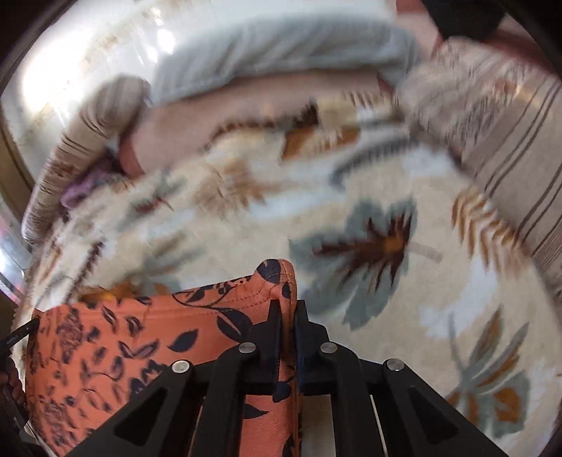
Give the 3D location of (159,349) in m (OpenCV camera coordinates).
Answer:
(-0.103, 0.084, 0.142)

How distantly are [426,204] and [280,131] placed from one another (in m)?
0.286

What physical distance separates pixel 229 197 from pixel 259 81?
0.283 meters

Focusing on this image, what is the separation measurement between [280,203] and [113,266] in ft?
0.911

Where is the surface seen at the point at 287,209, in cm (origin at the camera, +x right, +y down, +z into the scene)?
(0.2, -4.5, 25.5)

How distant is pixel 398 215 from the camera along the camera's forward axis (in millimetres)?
214

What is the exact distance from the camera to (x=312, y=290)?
0.187 metres

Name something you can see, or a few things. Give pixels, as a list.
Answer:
- striped cushion (509,141)
- grey pillow (281,53)

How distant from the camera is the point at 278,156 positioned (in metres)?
0.345

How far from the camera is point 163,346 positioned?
143mm

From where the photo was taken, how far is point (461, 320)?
131 millimetres

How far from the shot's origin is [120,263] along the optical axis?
10.29 inches

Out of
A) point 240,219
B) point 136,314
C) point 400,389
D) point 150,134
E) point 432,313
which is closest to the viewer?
point 400,389

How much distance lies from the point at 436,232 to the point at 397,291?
8.8 cm

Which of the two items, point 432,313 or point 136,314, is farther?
point 136,314

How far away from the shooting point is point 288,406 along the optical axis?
0.317ft

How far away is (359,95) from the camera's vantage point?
1.150ft

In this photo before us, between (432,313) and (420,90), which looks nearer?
(432,313)
